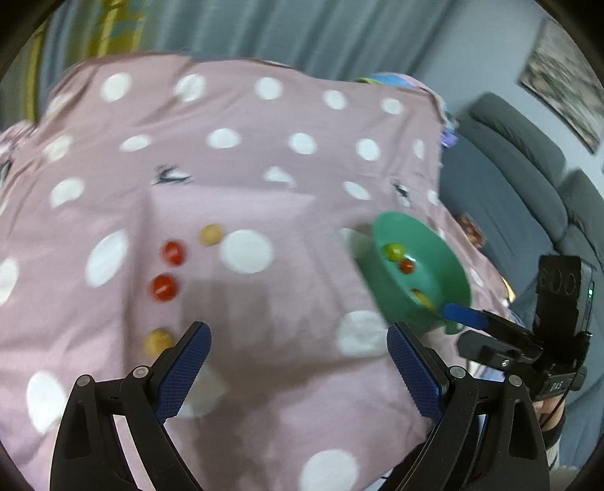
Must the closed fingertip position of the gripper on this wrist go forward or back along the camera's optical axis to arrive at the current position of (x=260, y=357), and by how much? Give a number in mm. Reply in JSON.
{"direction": "forward", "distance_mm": 92}

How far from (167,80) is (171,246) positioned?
16.83 inches

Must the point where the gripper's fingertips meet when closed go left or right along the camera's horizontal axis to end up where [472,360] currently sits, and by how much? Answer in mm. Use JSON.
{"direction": "right", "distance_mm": 113}

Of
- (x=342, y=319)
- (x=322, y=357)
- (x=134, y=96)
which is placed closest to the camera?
(x=322, y=357)

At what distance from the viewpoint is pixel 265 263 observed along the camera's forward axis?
30.2 centimetres

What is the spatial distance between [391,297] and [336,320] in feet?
0.243

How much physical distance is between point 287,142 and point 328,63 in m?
0.727

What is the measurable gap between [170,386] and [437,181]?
896 millimetres

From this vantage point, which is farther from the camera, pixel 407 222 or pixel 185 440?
pixel 407 222

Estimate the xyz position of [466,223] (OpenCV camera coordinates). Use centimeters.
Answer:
(56.3, -11.6, 63.5)

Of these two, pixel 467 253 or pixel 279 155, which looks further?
pixel 467 253

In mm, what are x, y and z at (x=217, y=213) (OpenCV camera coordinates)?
(-117, -64, 314)

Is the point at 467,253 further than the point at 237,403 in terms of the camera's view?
Yes

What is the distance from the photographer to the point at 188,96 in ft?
1.293

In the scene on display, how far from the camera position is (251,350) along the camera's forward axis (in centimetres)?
22.4

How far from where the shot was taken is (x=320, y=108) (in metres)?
0.553

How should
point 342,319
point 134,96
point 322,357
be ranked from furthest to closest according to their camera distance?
point 134,96, point 342,319, point 322,357

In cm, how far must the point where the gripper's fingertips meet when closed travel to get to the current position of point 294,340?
12.9

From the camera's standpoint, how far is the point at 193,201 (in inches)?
11.69

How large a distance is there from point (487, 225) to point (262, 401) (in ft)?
2.811

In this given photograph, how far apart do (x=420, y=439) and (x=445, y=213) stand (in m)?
0.717

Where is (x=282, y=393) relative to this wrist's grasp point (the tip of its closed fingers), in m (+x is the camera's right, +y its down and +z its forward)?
(-0.015, 0.081, 0.045)

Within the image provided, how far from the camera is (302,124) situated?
54.4 cm

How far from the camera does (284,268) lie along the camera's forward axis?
30.6 centimetres

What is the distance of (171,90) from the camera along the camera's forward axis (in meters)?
0.364

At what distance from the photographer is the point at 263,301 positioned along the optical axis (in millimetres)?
266

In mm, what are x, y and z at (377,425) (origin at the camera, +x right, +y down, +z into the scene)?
(84, 180, 194)
